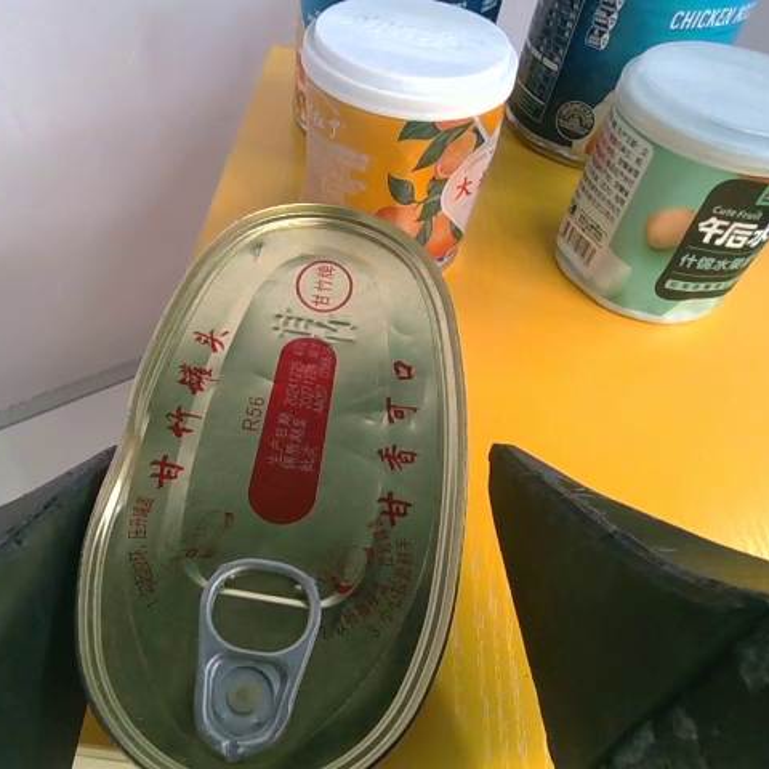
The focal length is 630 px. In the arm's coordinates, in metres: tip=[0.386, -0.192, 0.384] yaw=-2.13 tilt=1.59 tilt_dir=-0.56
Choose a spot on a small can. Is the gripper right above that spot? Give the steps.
Small can: at (710, 148)
Spot straight below the gripper: (309, 463)
Offset right in the image: about 0.111 m
Offset up in the image: about 0.083 m
Image right, in the arm's axes = (cos(yaw), sin(yaw)) = (cos(-2.13), sin(-2.13)) = (-0.531, -0.848)
Image up, in the arm's axes = (-sin(yaw), cos(yaw)) = (0.848, -0.531)
Move = offset right * image right + offset up * image up = 0.111 * (-0.531, -0.848) + 0.083 * (0.848, -0.531) = (0.011, -0.138) m
New position = tip + move = (0.386, -0.192) + (0.011, -0.138) = (0.397, -0.330) m
Length of the move = sqrt(0.011^2 + (-0.138)^2) = 0.138 m
Lined up (within 0.02 m)? 0.138 >= 0.02, so no
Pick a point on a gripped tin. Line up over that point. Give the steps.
Gripped tin: at (269, 572)
Spot straight below the gripper: (309, 463)
Offset right in the image: about -0.008 m
Offset up in the image: about -0.034 m
Image right, in the arm's axes = (cos(yaw), sin(yaw)) = (cos(-2.13), sin(-2.13)) = (-0.531, -0.848)
Image up, in the arm's axes = (-sin(yaw), cos(yaw)) = (0.848, -0.531)
Move = offset right * image right + offset up * image up = -0.008 * (-0.531, -0.848) + (-0.034) * (0.848, -0.531) = (-0.025, 0.025) m
New position = tip + move = (0.386, -0.192) + (-0.025, 0.025) = (0.361, -0.167) m
Length of the move = sqrt((-0.025)^2 + 0.025^2) = 0.035 m
Lined up before the move (within 0.02 m)? 0.035 >= 0.02, so no
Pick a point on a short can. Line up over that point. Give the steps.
Short can: at (407, 76)
Spot straight below the gripper: (309, 463)
Offset right in the image: about 0.024 m
Offset up in the image: about 0.095 m
Image right, in the arm's axes = (cos(yaw), sin(yaw)) = (cos(-2.13), sin(-2.13)) = (-0.531, -0.848)
Image up, in the arm's axes = (-sin(yaw), cos(yaw)) = (0.848, -0.531)
Move = offset right * image right + offset up * image up = 0.024 * (-0.531, -0.848) + 0.095 * (0.848, -0.531) = (0.068, -0.071) m
New position = tip + move = (0.386, -0.192) + (0.068, -0.071) = (0.454, -0.263) m
Length of the move = sqrt(0.068^2 + (-0.071)^2) = 0.098 m
Lined up before the move (within 0.02 m)? 0.098 >= 0.02, so no
